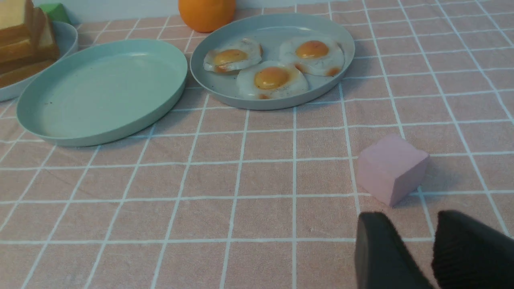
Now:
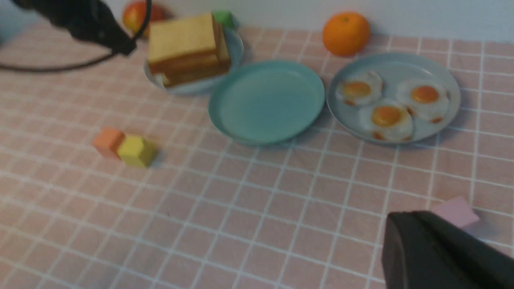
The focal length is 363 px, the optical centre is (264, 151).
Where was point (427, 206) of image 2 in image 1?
[351, 167]
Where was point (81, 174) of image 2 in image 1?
out of view
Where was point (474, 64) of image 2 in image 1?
[359, 18]
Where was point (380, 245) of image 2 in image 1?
[299, 239]
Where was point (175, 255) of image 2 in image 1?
out of view
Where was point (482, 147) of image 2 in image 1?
[397, 89]
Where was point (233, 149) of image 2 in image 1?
[56, 158]
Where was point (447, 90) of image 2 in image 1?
[337, 43]
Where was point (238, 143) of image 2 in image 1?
[65, 149]
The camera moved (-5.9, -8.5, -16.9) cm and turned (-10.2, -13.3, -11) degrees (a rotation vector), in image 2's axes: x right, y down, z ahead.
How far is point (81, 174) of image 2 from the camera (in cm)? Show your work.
In image 1: out of view, so can't triangulate
Depth by eye ≈ 56.4 cm
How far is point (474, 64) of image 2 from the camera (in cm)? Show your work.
In image 1: (359, 18)
Lens distortion: small
Corrected for the turn = (359, 18) rotated by (10.2, 13.3, 11) degrees = (507, -46)
Disparity in y = -46 − 64 = -110 px
Pixels from centre = -46 − 151 = -197 px
Depth = (focal length × move down − pixels from centre × move ahead) / disparity = (363 × (-8.5) − (-197) × (-16.9)) / (-110) = (-3085.5 − 3329.3) / (-110) = -6414.8 / (-110) = 58.3 cm
